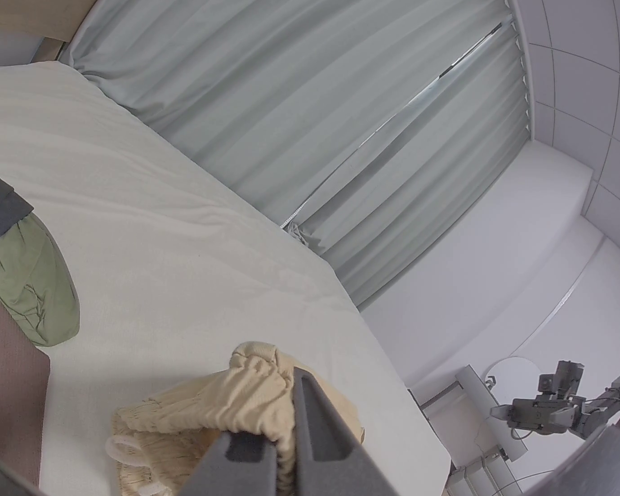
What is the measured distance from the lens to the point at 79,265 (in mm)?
215

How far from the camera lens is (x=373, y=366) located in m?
0.876

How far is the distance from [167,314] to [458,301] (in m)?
2.286

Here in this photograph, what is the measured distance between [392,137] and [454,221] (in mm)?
1235

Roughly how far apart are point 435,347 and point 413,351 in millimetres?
204

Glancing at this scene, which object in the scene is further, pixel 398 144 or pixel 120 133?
pixel 398 144

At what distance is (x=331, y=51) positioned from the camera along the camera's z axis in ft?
2.972

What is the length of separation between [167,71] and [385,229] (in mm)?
1721

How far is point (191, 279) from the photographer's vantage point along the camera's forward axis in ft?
1.328

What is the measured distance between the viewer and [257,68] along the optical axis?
85.4 centimetres

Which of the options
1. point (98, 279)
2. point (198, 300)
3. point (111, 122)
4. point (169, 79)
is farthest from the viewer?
point (169, 79)

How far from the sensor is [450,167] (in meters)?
1.646

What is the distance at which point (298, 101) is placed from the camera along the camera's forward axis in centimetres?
101.0

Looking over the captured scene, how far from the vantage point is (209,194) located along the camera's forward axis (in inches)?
32.55

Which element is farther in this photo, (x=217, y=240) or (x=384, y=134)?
(x=384, y=134)

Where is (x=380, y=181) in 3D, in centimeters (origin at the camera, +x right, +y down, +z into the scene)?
(45.7, -42.4, 145.5)

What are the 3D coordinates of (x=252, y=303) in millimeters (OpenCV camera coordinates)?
(-131, 130, 523)

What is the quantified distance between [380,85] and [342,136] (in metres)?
0.357

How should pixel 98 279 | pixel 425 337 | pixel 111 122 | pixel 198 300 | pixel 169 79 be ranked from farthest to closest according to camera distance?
pixel 425 337, pixel 169 79, pixel 111 122, pixel 198 300, pixel 98 279

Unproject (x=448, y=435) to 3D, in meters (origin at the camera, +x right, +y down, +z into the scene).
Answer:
(1.474, 1.884, 1.800)

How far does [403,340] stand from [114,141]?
2392mm

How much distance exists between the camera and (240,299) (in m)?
0.492
